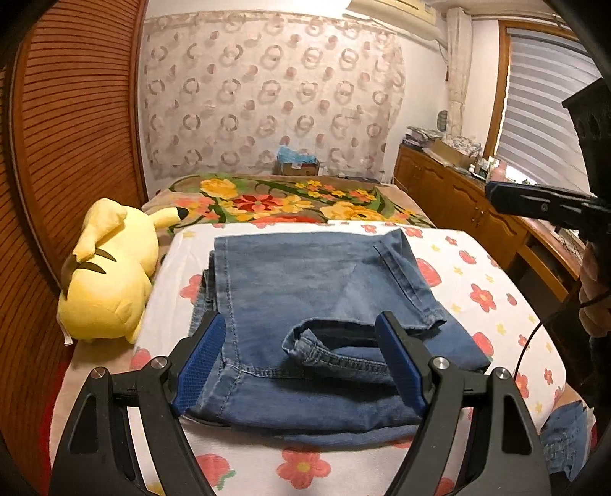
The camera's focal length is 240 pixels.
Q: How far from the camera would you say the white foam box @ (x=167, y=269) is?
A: I don't see the white foam box anywhere in the frame.
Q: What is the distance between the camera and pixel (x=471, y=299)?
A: About 0.315 metres from the camera.
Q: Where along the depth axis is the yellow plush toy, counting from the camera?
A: It's about 0.361 metres away.
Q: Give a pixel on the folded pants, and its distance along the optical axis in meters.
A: (x=317, y=301), 0.256 metres
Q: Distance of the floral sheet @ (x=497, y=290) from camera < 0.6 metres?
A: yes
